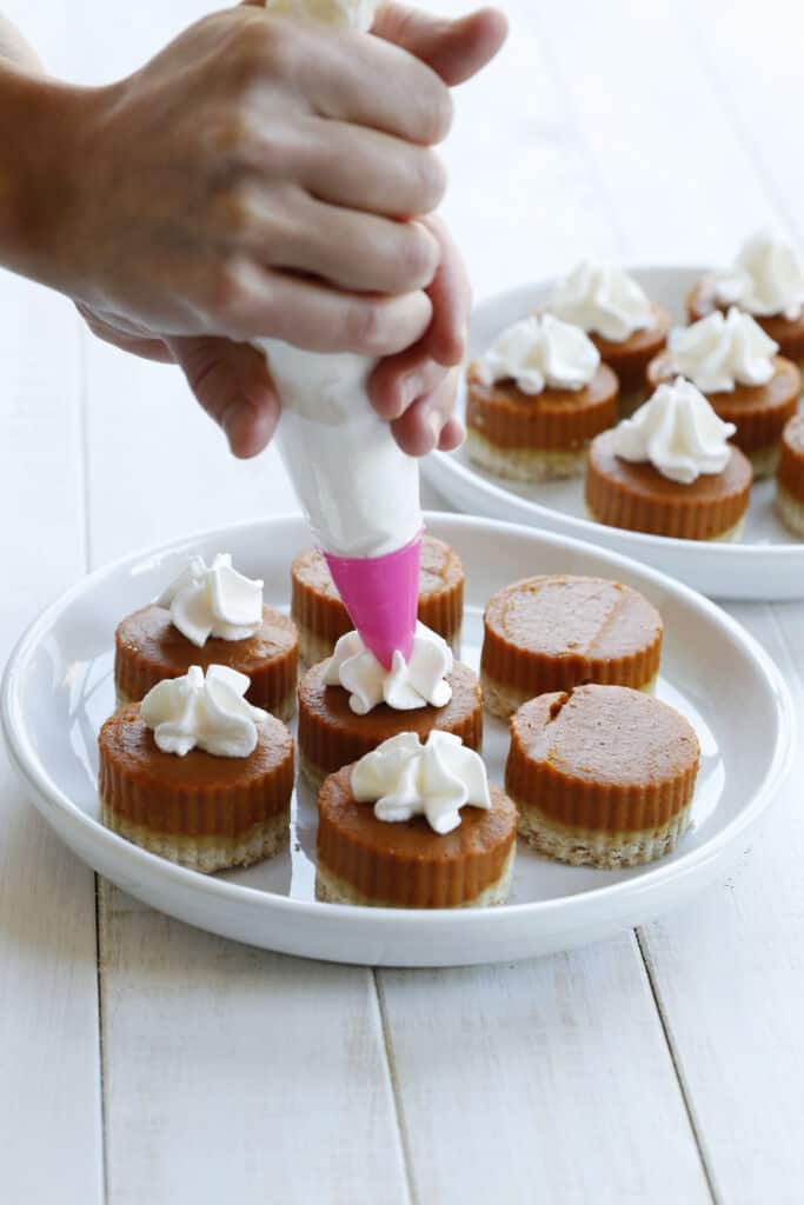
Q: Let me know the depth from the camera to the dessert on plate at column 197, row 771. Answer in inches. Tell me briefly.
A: 31.1 in, roughly.
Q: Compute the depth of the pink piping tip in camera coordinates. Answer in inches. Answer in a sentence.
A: That's 31.1 in.
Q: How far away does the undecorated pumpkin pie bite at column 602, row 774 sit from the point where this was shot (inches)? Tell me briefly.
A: 31.5 in.
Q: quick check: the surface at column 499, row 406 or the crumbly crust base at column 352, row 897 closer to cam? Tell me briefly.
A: The crumbly crust base at column 352, row 897, I think.
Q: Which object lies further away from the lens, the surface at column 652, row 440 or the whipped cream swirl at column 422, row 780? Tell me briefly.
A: The surface at column 652, row 440, by depth.
